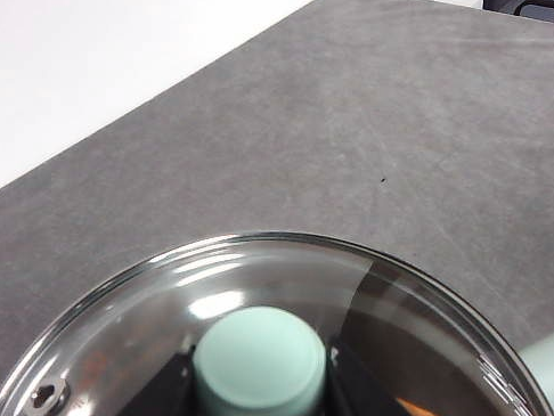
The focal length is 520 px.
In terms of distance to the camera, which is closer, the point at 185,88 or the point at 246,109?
the point at 246,109

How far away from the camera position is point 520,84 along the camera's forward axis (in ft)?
1.806

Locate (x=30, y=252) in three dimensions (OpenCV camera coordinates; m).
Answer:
(-0.199, 0.036, 0.411)

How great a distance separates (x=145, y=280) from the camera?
0.187 metres

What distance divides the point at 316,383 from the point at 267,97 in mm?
488

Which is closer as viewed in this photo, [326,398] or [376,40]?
[326,398]

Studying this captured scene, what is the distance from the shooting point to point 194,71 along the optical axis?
623mm

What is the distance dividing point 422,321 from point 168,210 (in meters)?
0.302

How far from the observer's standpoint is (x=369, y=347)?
177 millimetres

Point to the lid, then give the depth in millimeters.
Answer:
[433, 336], 172 millimeters

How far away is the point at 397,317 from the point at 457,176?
298 mm

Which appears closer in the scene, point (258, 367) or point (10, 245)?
point (258, 367)

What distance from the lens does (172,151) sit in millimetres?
503

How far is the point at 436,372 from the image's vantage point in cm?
16.7

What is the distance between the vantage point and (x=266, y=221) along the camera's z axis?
16.57 inches

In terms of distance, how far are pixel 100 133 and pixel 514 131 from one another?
40.4cm

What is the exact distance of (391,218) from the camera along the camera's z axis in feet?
1.364

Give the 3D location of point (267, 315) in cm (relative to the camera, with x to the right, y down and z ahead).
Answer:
(-0.2, 2.5, 11.9)
